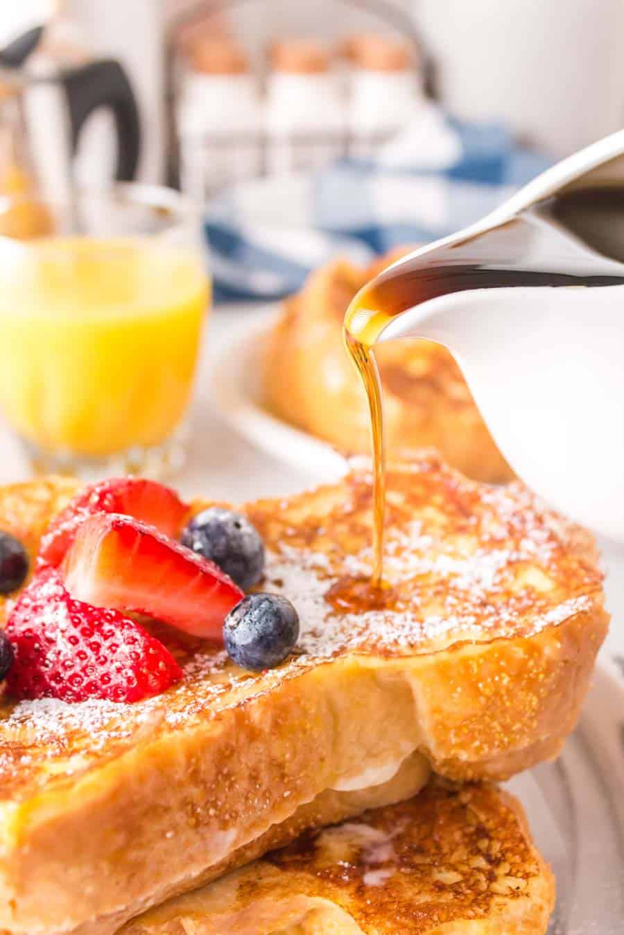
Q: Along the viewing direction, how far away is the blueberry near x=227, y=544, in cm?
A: 37.9
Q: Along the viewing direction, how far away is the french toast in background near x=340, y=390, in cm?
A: 56.1
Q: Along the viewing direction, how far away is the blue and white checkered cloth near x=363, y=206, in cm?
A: 81.0
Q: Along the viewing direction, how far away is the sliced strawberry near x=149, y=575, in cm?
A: 35.4
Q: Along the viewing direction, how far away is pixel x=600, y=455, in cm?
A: 35.8
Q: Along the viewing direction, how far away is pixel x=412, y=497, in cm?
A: 43.2
